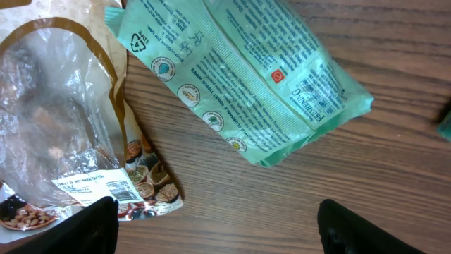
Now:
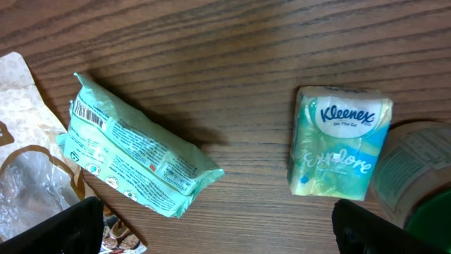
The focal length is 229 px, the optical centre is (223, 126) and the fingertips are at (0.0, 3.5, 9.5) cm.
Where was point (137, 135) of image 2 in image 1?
[278, 13]
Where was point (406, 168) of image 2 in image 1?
out of view
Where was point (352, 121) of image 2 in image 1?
out of view
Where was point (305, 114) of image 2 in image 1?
out of view
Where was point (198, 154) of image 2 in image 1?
[341, 72]
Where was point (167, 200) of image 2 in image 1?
[276, 133]
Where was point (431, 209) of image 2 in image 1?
out of view
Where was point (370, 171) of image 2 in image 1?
out of view
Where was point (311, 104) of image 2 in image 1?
out of view
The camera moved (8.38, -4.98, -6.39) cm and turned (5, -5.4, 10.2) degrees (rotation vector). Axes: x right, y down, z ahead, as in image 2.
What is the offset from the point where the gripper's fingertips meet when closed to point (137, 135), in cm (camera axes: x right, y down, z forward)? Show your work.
Match in image 1: (278, 13)
Lens distortion: small
Corrected for the turn = (278, 13) rotated by (-5, 5.4, -10.2) degrees = (280, 25)
Parallax in x = 280 − 137 = 143 px
Pixels from centre = 280 − 223 = 57 px
Depth = (focal length × move right − pixels from centre × move ahead) ÷ parallax = (229 × 8.38 − 57 × (-6.39)) ÷ 143 = (1919.02 − (-364.23)) ÷ 143 = 2283.25 ÷ 143 = 16.0 cm
Right of the camera = (x − centre x) × depth ÷ focal length = (137 − 223) × 16.0 ÷ 229 = -6.0 cm
Down from the camera = (y − centre y) × depth ÷ focal length = (135 − 126) × 16.0 ÷ 229 = 0.6 cm
Offset = (right, down, depth) − fingertips = (-6.0, 0.6, 16.0) − (0.0, 3.5, 9.5) = (-6.0, -2.9, 6.5) cm
If I closed now, would that point be between the fingertips? no
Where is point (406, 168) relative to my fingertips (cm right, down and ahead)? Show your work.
Match in image 1: out of view, so can't triangulate
Depth ≈ 12.8 cm
Right of the camera ≈ 10.4 cm
Down from the camera ≈ 2.4 cm
Offset = (right, down, depth) − fingertips = (10.4, 2.4, 12.8) − (0.0, 3.5, 9.5) = (10.4, -1.1, 3.3) cm
If I closed now, would that point be between the fingertips? no
